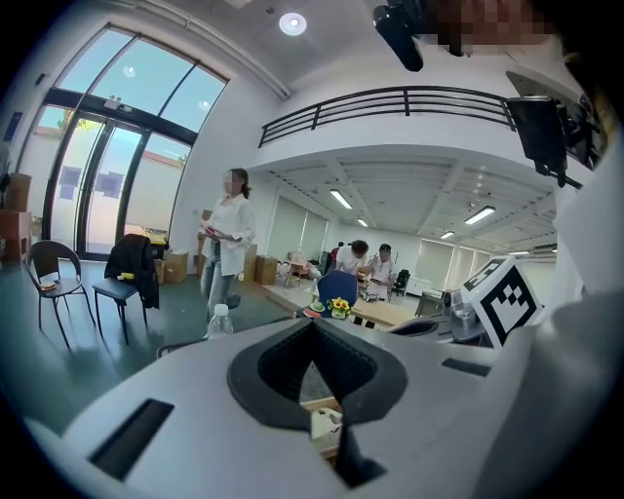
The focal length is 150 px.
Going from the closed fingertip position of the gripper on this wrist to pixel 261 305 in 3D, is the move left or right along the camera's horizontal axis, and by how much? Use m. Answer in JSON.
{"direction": "left", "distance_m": 0.759}

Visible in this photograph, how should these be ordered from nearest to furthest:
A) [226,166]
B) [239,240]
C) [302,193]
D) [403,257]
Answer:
1. [239,240]
2. [226,166]
3. [302,193]
4. [403,257]

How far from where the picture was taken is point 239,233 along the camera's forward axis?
3.677 ft

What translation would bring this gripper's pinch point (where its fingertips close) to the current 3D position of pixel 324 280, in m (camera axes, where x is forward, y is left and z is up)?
(1.453, -0.149, -0.303)

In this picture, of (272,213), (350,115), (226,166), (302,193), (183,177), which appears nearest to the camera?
(350,115)

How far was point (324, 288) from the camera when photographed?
1525mm

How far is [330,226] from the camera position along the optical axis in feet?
20.796

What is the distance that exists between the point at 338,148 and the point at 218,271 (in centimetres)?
200.6

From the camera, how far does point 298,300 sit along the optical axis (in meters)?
3.099

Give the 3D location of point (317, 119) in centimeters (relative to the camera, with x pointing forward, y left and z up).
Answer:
(216.8, -14.1, 232.4)

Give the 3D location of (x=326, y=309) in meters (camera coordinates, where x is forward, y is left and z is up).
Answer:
(1.400, -0.165, -0.622)

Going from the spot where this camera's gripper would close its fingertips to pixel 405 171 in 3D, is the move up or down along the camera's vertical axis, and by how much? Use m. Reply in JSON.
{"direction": "up", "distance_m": 1.372}

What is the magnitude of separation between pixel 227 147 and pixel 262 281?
127.41 inches

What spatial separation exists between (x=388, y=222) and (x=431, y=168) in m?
3.694

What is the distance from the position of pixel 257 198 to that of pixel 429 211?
14.591 ft

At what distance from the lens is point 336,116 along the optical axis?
2.003 m

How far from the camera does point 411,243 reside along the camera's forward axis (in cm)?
548.2

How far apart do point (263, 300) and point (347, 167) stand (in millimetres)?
2879

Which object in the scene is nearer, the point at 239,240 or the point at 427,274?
the point at 239,240

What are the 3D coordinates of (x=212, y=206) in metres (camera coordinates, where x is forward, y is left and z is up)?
(2.662, 2.013, 0.854)

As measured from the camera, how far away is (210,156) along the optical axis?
2.377 meters

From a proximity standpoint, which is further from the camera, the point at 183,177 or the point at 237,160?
the point at 237,160

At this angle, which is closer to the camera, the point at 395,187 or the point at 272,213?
the point at 395,187

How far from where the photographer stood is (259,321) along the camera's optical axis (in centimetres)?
172.7

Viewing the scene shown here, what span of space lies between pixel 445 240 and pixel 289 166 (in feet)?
21.954

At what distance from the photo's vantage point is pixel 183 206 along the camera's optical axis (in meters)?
2.228

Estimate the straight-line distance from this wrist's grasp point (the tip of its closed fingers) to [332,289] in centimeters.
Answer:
144.6
